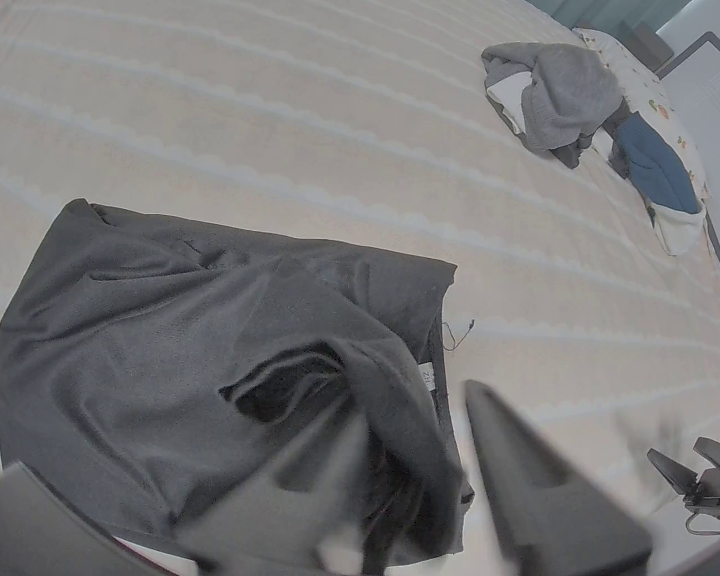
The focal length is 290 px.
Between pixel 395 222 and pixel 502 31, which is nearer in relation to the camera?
pixel 395 222

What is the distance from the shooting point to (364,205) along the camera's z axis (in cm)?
22.5

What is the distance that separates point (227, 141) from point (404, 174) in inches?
6.03

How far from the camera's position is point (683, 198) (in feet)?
0.961

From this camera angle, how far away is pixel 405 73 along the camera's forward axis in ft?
0.926

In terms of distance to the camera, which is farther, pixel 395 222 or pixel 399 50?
pixel 399 50

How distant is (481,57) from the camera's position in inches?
13.62

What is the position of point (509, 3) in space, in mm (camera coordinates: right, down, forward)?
(409, -843, 522)

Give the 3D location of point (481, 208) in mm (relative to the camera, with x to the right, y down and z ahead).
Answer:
(117, -76, 256)

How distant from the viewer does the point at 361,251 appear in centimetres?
20.2

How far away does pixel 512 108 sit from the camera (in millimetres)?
286

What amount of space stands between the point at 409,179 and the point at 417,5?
40.5 centimetres

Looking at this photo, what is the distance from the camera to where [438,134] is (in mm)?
267

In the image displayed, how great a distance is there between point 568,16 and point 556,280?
1.568 metres

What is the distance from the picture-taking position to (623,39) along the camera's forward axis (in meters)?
0.691

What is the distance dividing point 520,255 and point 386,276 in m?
0.149

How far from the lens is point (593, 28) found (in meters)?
0.760

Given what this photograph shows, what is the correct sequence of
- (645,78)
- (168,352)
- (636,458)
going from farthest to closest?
(645,78) → (636,458) → (168,352)

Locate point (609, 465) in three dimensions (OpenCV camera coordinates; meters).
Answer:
(0.248, 0.205, 0.214)

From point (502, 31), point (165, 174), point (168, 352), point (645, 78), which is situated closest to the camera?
point (168, 352)

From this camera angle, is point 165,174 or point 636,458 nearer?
point 165,174

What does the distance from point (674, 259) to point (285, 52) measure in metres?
0.721

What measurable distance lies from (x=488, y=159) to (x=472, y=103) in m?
0.093
